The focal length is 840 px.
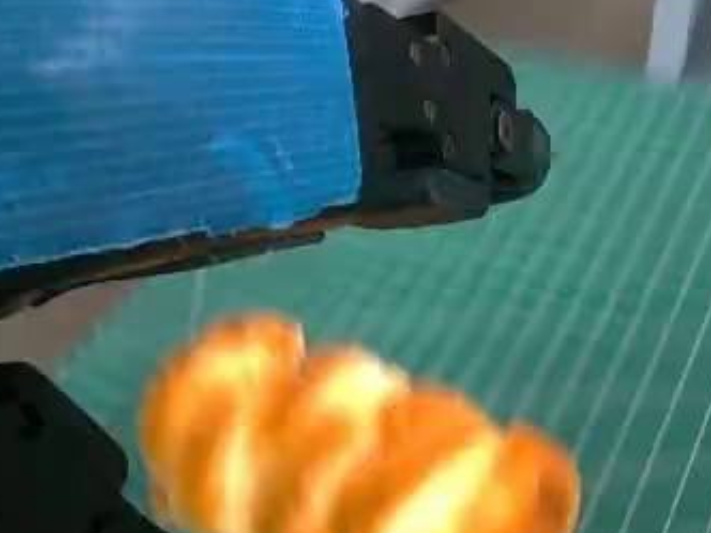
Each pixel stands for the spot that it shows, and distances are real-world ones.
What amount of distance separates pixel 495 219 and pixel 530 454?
4.78 inches

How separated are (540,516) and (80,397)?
150 millimetres

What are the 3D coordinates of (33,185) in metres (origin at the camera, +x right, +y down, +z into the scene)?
(-0.023, -0.006, 0.061)

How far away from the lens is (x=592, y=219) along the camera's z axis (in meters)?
0.28

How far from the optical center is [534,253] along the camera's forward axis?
0.28 metres

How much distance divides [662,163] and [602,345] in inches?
3.45

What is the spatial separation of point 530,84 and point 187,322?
0.17m

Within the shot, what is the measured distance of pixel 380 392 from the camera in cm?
19.6

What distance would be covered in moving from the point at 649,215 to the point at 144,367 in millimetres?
172

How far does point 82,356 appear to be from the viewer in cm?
26.8

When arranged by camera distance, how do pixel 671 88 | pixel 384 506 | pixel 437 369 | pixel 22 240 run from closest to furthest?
pixel 22 240 → pixel 384 506 → pixel 437 369 → pixel 671 88

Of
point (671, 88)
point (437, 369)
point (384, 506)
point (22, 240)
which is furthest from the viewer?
point (671, 88)

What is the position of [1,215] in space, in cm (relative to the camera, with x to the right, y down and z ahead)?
(-2.5, -0.3, 5.9)

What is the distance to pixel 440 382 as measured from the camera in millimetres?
243

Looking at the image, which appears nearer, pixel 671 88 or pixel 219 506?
pixel 219 506

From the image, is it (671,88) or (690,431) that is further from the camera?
(671,88)

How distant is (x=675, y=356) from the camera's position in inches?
9.40

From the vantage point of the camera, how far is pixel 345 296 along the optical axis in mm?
272

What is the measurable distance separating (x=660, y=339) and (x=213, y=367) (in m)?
0.13

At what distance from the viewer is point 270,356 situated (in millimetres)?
209

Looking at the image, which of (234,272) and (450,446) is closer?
(450,446)

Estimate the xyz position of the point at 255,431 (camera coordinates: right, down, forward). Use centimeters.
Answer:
(-2.3, 3.8, 19.2)

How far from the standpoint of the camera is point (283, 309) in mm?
272
